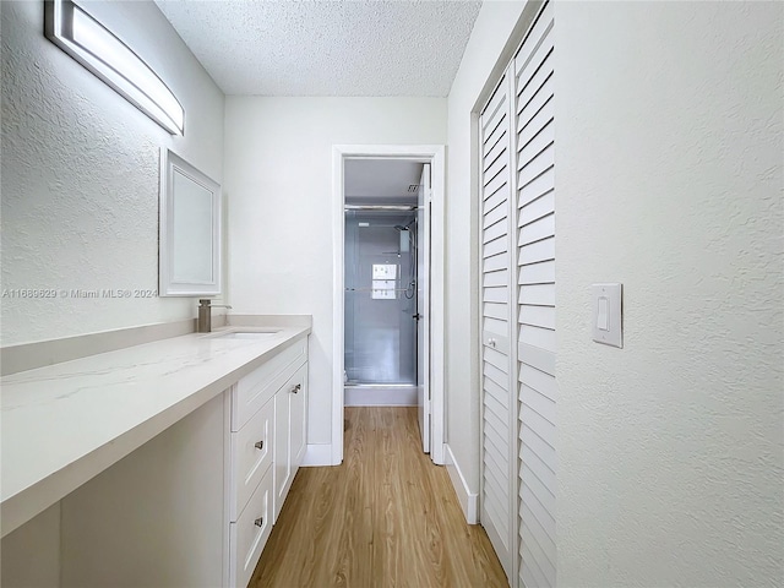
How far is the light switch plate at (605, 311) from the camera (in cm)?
68.8
